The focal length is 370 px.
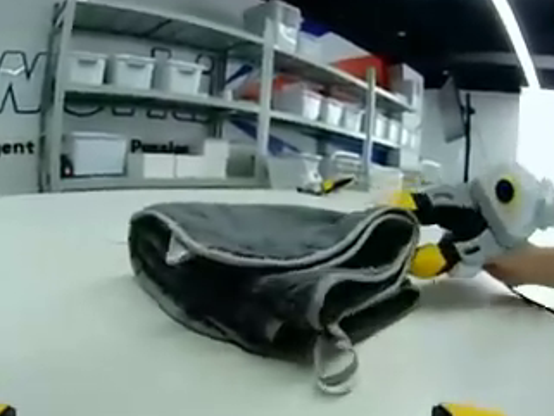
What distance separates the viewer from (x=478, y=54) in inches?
181.01

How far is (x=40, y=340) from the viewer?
16.3 cm

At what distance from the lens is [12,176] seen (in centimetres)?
201.0

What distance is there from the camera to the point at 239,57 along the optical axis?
3.20 meters

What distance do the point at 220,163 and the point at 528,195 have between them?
258.8 cm

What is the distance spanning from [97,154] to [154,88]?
597 millimetres

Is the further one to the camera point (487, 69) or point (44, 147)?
point (487, 69)

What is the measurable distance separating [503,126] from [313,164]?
4.67 metres

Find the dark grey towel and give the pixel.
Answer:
[268, 270]

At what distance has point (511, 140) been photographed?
5482 mm

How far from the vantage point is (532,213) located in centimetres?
27.8

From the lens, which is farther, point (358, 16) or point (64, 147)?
point (358, 16)

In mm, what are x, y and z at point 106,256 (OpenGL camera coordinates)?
(-172, -47, -341)

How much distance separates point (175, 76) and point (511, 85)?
600.1 centimetres

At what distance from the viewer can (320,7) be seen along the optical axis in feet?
12.05

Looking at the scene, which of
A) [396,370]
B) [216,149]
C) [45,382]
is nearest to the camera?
[45,382]

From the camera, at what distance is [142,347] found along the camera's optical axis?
0.18 meters

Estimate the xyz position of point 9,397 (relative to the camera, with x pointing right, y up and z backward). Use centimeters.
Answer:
(-11.4, -8.0, -11.1)
